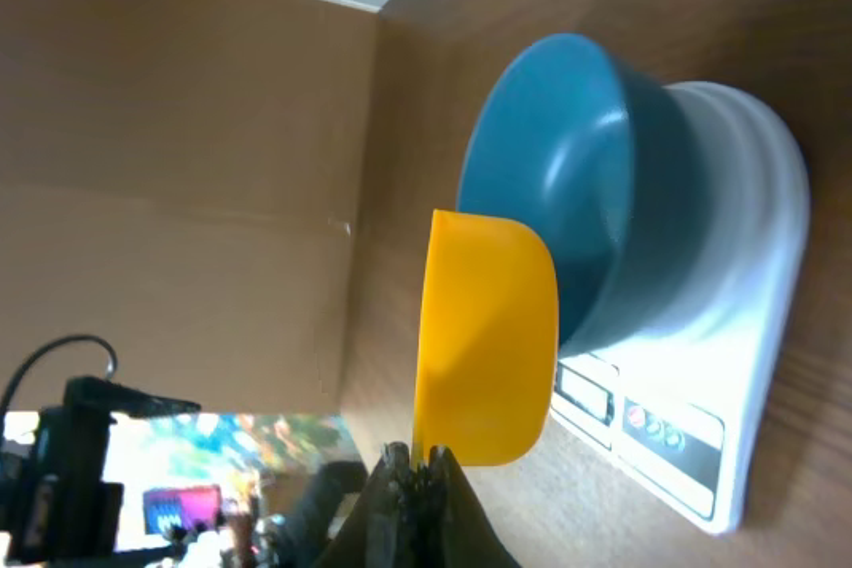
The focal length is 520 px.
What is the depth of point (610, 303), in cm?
21.0
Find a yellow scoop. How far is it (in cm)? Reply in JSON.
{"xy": [488, 319], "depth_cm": 10.3}
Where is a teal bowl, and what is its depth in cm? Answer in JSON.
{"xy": [583, 169], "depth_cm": 32.1}
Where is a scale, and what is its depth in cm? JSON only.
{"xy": [658, 398], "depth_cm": 28.1}
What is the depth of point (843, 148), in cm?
22.2
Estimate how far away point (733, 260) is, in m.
0.228
